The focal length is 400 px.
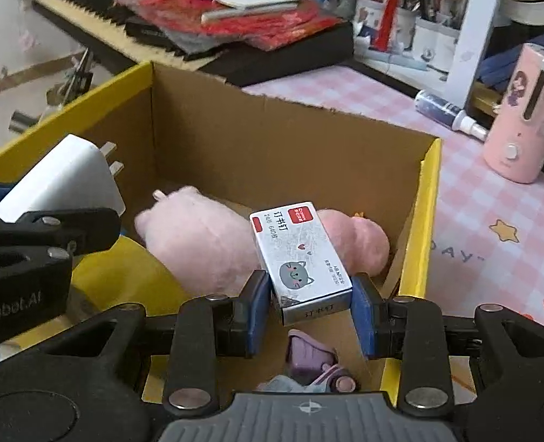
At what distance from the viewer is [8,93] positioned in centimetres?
203.5

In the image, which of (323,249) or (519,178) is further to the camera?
(519,178)

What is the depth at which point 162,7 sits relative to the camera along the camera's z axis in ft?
2.107

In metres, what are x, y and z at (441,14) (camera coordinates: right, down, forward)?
(0.333, -0.408, 0.673)

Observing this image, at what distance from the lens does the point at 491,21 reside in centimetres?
44.8

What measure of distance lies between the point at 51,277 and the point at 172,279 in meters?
0.107

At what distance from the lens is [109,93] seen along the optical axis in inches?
10.98

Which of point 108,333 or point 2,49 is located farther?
point 2,49

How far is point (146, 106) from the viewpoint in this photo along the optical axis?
0.324 meters

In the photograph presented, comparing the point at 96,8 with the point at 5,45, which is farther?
the point at 5,45

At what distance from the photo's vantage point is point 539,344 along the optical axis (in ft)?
0.228

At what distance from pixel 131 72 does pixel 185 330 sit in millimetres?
270

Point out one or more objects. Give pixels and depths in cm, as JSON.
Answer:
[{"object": "charger", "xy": [62, 178], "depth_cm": 14.7}, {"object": "pink cylinder", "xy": [529, 112], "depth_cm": 39.3}]

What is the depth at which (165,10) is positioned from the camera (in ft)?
2.061

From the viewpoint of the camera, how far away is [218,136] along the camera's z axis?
0.317 m

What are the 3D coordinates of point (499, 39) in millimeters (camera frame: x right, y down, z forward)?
(356, -282, 512)

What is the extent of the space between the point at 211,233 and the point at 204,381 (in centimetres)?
17.6

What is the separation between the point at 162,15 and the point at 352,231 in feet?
1.797
